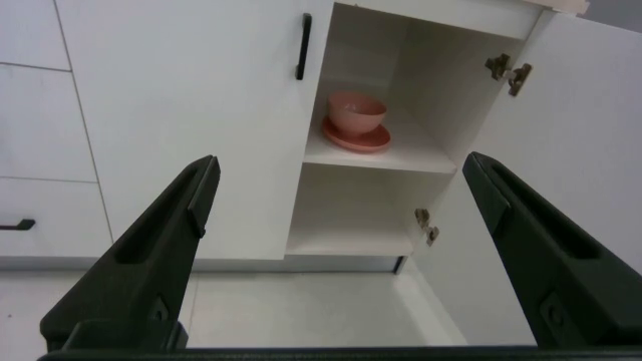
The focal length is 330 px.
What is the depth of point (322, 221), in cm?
90.7
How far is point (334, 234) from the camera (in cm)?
88.1
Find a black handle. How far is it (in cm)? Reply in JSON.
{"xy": [306, 15], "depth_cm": 49.2}
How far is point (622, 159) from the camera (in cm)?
46.5
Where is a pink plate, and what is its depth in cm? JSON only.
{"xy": [371, 141], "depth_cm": 73.2}
